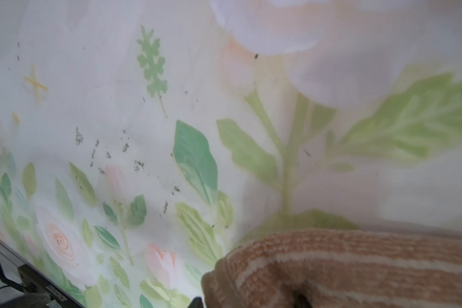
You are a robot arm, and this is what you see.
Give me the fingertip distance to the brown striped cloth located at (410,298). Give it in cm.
about 6.5 centimeters
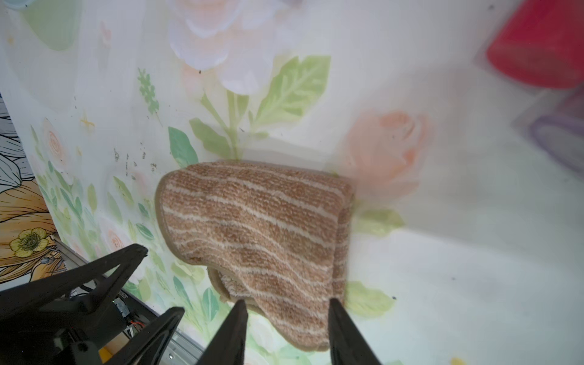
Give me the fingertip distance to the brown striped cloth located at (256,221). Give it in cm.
about 4.2 centimeters
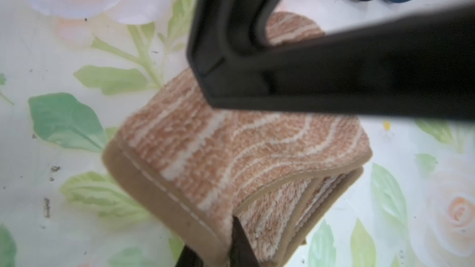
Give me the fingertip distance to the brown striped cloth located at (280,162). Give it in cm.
about 4.7 centimeters
